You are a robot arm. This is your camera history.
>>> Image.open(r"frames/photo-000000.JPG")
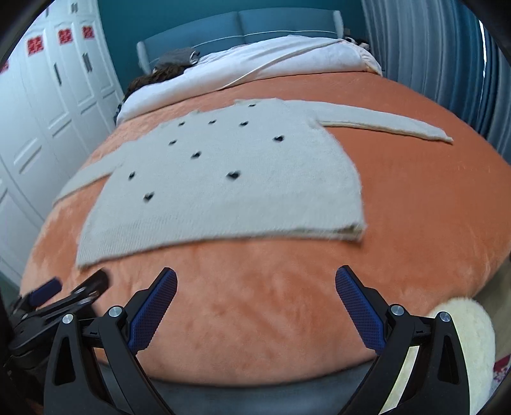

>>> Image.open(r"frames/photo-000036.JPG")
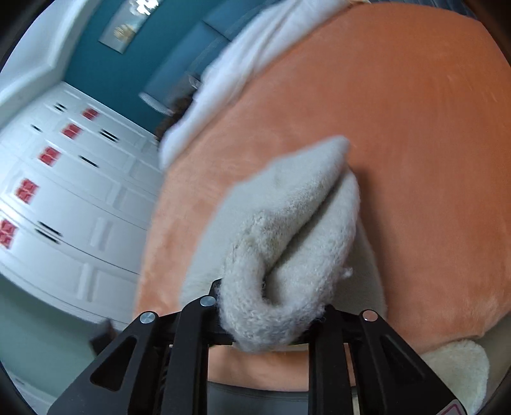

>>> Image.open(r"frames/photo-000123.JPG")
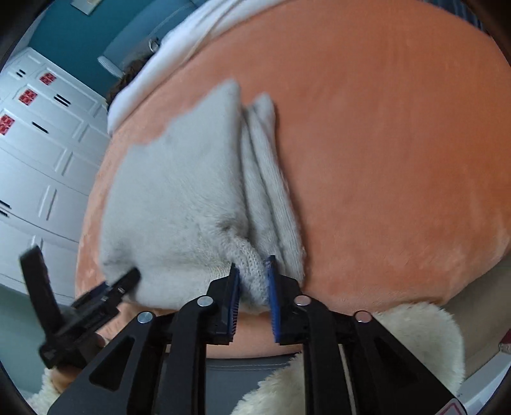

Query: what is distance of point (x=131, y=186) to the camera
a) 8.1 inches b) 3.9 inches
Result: a)
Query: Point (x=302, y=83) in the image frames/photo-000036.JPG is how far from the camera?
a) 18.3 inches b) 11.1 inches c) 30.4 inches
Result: a)
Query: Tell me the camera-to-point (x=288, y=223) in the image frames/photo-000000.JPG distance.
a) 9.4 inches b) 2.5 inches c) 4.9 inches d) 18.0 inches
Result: a)
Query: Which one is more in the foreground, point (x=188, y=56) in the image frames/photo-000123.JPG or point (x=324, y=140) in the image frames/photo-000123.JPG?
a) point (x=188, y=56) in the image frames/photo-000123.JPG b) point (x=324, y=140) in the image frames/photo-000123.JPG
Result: b)
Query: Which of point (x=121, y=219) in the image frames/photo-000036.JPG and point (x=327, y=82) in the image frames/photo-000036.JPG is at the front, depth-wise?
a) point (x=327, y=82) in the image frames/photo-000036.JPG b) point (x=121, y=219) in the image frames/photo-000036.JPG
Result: a)
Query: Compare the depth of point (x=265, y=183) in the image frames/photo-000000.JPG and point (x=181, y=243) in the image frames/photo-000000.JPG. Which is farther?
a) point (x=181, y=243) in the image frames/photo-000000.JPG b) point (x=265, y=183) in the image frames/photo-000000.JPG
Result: b)
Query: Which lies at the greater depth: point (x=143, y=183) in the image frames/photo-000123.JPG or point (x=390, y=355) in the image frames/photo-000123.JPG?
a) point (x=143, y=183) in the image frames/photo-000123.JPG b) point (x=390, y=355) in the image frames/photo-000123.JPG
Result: a)
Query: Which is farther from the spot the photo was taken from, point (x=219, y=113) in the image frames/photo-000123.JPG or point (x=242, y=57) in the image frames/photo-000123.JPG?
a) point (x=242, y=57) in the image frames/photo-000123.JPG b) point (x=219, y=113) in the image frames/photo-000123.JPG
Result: a)
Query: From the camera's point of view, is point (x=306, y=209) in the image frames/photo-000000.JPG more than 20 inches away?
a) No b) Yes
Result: a)
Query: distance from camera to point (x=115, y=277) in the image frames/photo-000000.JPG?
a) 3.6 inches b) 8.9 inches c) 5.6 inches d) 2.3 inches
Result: b)
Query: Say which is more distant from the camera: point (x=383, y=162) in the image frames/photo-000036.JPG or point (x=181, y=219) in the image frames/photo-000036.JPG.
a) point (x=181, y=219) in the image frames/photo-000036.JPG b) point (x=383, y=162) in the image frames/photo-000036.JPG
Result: a)
